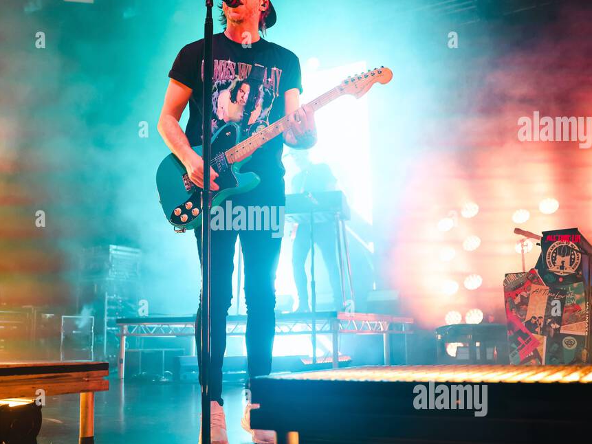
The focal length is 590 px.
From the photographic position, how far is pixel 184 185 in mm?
2399

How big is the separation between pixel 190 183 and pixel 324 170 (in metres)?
5.50

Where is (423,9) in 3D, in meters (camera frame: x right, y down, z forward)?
(1.91, -3.22, 9.29)

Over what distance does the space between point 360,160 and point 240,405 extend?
19.6 ft

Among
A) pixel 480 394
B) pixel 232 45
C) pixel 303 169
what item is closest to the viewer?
pixel 480 394

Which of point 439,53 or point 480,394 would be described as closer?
point 480,394

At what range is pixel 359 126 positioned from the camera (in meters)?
9.36

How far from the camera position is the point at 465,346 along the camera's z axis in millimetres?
7702

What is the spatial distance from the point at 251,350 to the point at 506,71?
797 cm

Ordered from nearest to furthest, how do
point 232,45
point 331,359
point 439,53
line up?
point 232,45 → point 331,359 → point 439,53

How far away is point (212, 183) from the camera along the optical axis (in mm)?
2165

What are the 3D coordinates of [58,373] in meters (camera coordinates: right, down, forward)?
(-0.87, 0.56, 2.08)

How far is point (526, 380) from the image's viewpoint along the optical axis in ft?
3.85

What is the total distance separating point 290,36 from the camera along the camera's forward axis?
972cm

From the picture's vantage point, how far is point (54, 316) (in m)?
7.65

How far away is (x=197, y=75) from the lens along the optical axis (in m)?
2.37

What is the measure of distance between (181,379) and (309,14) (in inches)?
241

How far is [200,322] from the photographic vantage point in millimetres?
2256

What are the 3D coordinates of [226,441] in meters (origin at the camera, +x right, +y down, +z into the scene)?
(-0.26, 0.83, 2.17)

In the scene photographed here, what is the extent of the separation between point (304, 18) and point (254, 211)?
26.2ft

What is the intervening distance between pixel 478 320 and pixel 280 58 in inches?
272

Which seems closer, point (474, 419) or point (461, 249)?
point (474, 419)

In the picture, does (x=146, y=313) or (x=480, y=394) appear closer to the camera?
(x=480, y=394)
